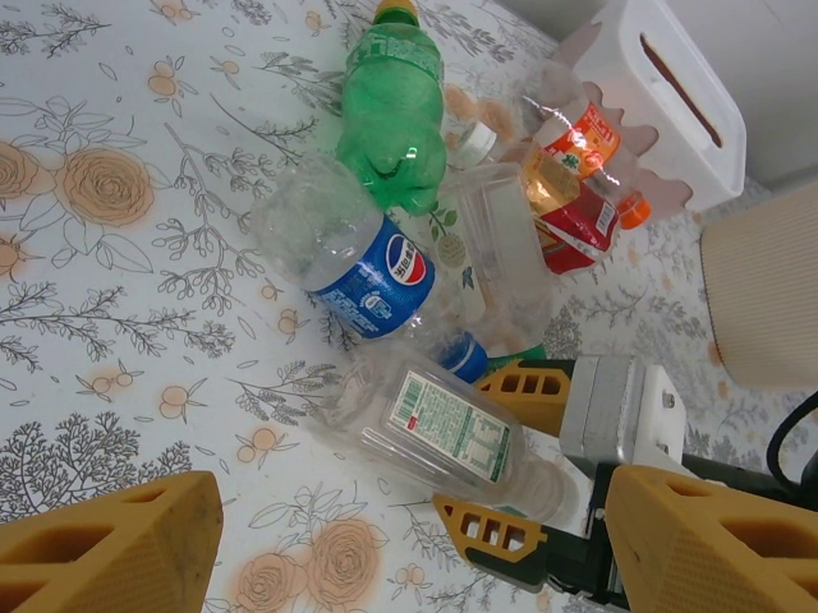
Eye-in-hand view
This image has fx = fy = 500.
Among the Pepsi bottle near (x=322, y=230) and the green bottle near (x=390, y=143), the end effector's fingertips are closer to the Pepsi bottle.
Centering the tool tip on the blue label near (x=387, y=286) calls for a sideways translation of 11 millimeters to the left.
The axial distance from the jaws to the blue label near (x=387, y=286) is 156 millimeters.
